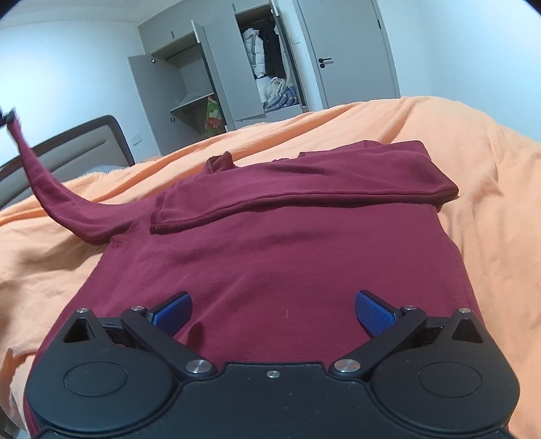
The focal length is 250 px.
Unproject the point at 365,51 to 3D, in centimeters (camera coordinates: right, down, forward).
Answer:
(98.6, -196.4, 207.5)

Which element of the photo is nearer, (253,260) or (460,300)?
(460,300)

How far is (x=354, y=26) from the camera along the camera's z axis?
75.89 inches

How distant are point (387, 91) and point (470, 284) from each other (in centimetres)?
291.6

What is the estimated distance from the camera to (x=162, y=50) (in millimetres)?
2409

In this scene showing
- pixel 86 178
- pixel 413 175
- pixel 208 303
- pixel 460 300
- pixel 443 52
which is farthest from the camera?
pixel 443 52

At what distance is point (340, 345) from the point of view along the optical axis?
13.4cm

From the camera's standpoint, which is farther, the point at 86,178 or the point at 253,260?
the point at 86,178

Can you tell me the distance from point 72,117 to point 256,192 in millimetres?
2412

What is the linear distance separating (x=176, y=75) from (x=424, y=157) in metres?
3.85

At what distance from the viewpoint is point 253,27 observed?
227.8 centimetres

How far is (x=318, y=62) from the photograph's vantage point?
2264 millimetres

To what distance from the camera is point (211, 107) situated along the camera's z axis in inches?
109.34

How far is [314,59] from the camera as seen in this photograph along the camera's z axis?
2.25m

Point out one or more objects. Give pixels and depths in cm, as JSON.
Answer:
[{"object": "orange bedspread", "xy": [456, 135], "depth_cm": 31.7}, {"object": "open grey wardrobe", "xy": [216, 74], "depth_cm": 240.7}, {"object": "closed door", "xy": [352, 51], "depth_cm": 210.9}, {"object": "padded headboard", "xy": [78, 149], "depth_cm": 147.1}]

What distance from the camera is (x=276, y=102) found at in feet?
8.52

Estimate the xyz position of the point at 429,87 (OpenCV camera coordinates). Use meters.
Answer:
(1.725, -1.602, 2.050)

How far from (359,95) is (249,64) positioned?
1282mm
